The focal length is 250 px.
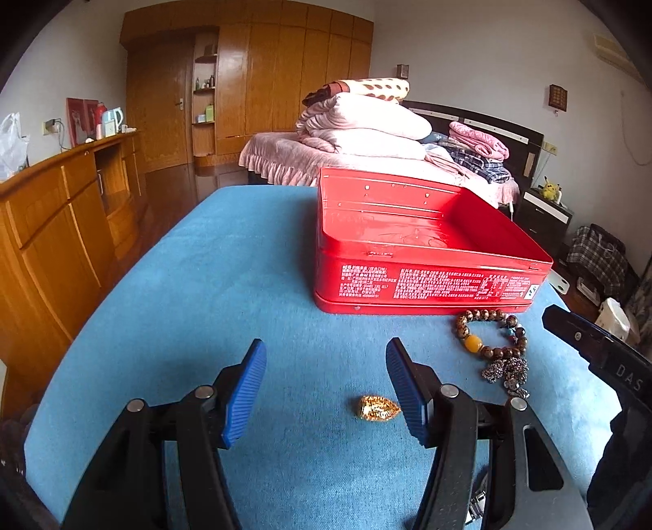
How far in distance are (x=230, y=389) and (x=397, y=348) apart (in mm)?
67

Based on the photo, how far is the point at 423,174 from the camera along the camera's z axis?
109.3 centimetres

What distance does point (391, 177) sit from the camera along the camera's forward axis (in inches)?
13.66

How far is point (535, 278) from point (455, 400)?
21.2 cm

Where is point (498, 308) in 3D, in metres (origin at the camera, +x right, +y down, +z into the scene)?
(0.171, 0.030, 0.206)

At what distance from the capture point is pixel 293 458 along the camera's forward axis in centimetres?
11.0

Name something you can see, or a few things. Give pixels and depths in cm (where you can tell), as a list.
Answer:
- blue tabletop (204, 285): 21.6 cm
- gold ring (377, 407)
- red tin (428, 261): 17.2 cm

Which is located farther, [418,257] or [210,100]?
[210,100]

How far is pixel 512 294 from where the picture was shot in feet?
0.65

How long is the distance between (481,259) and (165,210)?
212.6cm

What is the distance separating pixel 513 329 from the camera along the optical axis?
189 millimetres

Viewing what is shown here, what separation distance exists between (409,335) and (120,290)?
11.15 inches

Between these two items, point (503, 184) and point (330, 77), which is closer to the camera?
point (503, 184)

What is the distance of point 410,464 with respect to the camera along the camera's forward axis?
107 mm

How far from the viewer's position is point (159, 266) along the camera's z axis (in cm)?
23.3

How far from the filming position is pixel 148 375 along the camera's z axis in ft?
0.44

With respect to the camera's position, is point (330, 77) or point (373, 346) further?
point (330, 77)

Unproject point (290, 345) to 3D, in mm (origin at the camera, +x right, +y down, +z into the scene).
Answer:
(-26, 48, 174)
